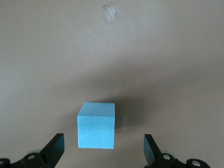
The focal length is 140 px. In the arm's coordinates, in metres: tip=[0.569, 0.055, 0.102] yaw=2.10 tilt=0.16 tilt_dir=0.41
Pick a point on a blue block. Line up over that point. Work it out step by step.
Blue block: pixel (96, 130)
Where the gripper would land: (107, 114)
Offset right in the picture ≈ -0.018 m
Offset up in the picture ≈ -0.024 m
Picture right, in the arm's axes = (cos(yaw), sin(yaw)) = (cos(2.10), sin(2.10)) = (-0.505, 0.863)
Picture up, in the arm's axes = (-sin(yaw), cos(yaw)) = (-0.863, -0.505)
Move = offset right × picture right + offset up × picture up = -0.018 × (-0.505, 0.863) + (-0.024) × (-0.863, -0.505) = (0.030, -0.003) m
Target = tip + move = (0.569, 0.055) + (0.030, -0.003) = (0.599, 0.052) m
Distance to move = √(0.030² + (-0.003)²) = 0.030 m
Lined up before the move (within 0.02 m)? 0.030 ≥ 0.02, so no
